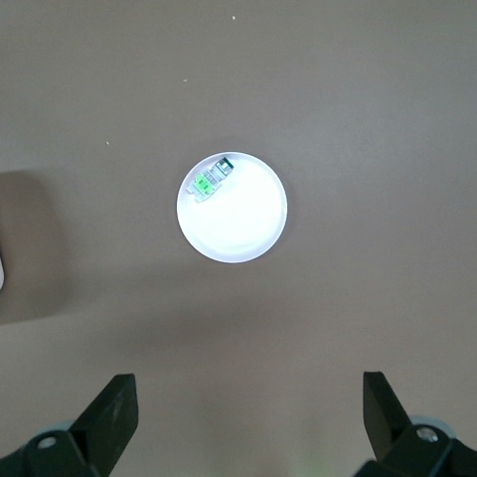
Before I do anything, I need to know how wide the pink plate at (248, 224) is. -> 18.8 centimetres.
